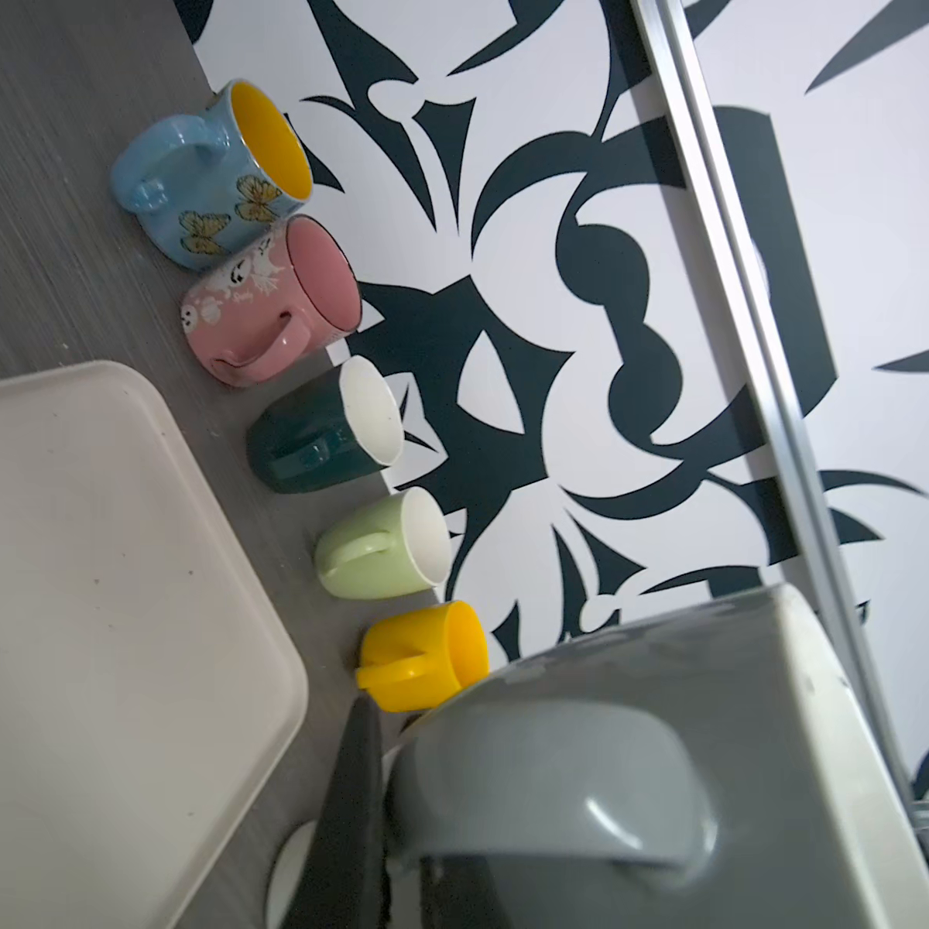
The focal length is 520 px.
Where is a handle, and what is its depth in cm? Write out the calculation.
Pixel: (139, 191)
Edges: (116, 200), (208, 122)
Size in pixels = √((208 − 116)² + (200 − 122)²) = 121 px
Real size ≈ 7.9 cm
Depth = focal length × real size ÷ size in pixels = 520 × 7.9 ÷ 121 = 34.0 cm
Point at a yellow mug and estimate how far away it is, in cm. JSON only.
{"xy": [423, 653], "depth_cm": 43.5}
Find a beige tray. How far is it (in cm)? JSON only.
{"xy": [15, 682], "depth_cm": 25.1}
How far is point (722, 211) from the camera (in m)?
0.455
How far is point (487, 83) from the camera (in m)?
0.502
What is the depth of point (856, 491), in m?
0.516
